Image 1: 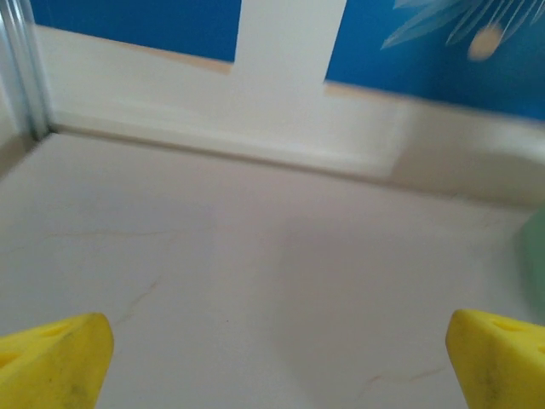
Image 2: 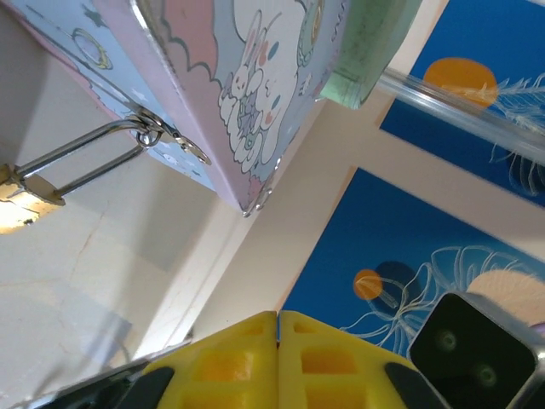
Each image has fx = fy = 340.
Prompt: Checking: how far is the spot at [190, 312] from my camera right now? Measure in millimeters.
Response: 538

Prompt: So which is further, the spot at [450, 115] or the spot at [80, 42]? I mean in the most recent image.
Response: spot at [450, 115]

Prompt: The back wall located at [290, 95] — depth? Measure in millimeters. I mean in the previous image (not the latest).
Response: 475

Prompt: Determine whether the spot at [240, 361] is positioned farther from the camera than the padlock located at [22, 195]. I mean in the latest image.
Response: no

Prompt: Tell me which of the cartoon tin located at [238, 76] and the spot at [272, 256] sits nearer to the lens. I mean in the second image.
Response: cartoon tin located at [238, 76]

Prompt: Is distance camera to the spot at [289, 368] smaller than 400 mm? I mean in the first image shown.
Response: yes

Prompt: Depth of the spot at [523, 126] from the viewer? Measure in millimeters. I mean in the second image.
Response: 751

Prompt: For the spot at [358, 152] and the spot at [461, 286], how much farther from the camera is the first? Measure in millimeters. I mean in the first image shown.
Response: 152

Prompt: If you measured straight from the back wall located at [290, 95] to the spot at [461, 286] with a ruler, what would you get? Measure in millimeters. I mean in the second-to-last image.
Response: 327

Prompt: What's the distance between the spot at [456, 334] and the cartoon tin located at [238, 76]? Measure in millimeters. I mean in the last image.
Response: 135

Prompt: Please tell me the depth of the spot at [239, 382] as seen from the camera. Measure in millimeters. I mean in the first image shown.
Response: 258

